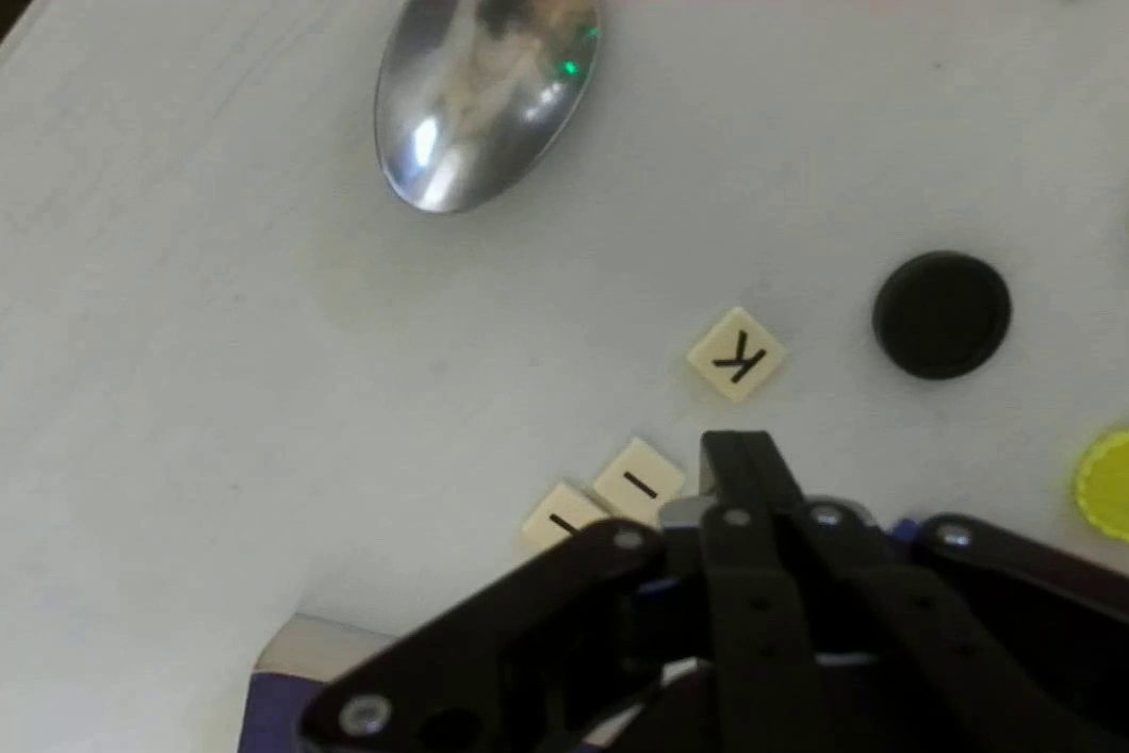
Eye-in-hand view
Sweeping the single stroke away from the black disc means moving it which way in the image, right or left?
Left
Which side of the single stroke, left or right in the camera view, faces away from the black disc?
Left
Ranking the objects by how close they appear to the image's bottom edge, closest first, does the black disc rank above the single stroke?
No
